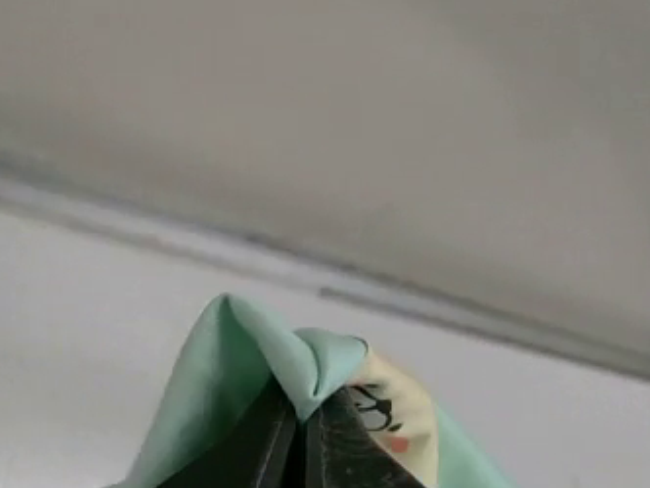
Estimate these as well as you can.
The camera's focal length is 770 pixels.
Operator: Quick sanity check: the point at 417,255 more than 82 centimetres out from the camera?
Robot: No.
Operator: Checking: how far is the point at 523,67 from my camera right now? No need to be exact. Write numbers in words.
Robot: Forty-five centimetres.
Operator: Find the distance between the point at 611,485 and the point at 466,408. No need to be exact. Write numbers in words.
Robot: Eighteen centimetres.
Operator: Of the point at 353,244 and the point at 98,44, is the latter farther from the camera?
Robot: No.
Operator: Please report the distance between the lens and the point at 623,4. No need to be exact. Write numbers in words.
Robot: Forty-one centimetres.
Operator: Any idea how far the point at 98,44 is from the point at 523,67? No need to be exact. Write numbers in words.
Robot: Twenty-four centimetres.
